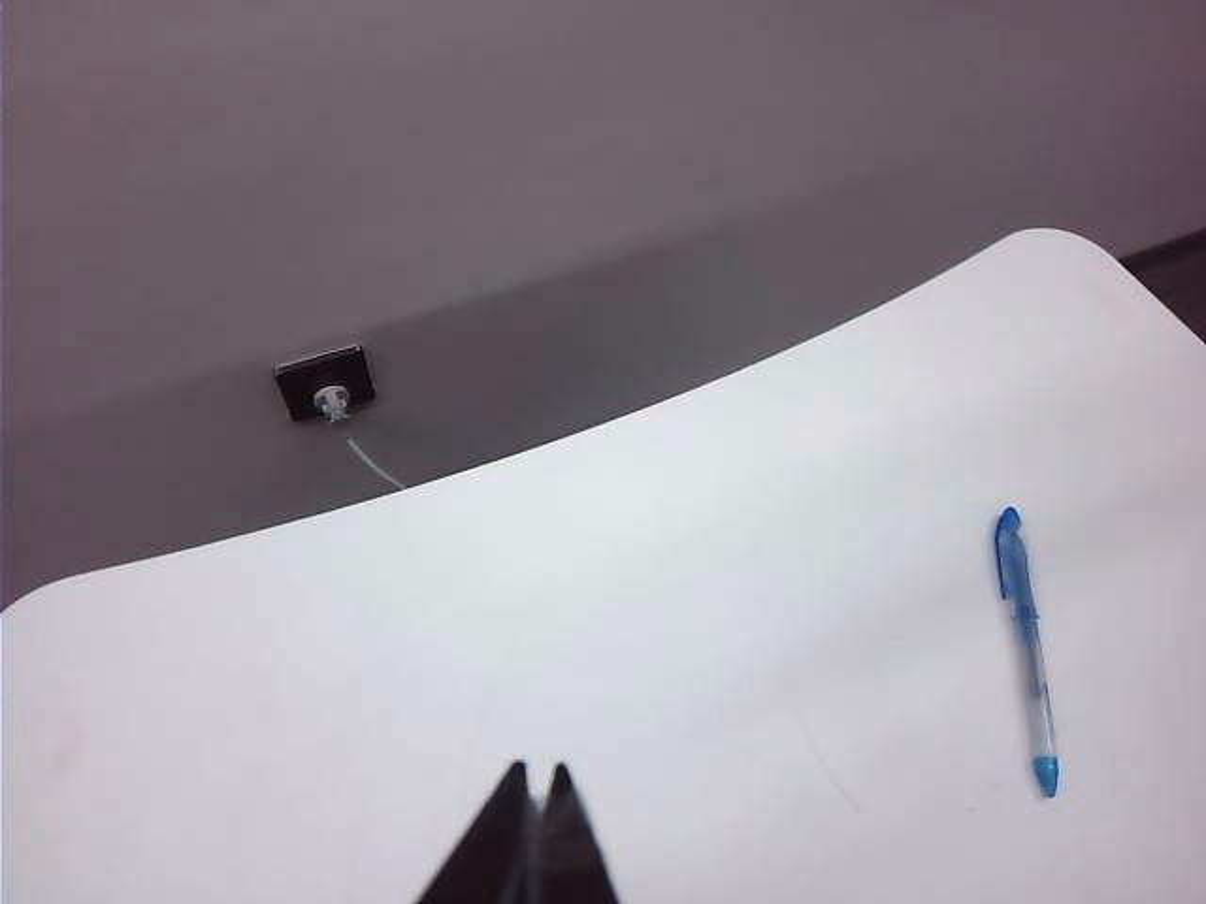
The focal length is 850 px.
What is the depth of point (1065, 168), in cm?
112.7
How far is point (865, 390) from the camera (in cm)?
52.3
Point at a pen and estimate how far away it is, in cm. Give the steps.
Pixel: (1010, 550)
Opposite edges: (1002, 512), (1054, 794)
Size in pixels = √((1054 − 1002)² + (794 − 512)²) = 287 px
True size ≈ 14.7 cm
Distance from the camera = focal length × true size ÷ size in pixels = 850 × 14.7 ÷ 287 = 43.5 cm
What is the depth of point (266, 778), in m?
0.376
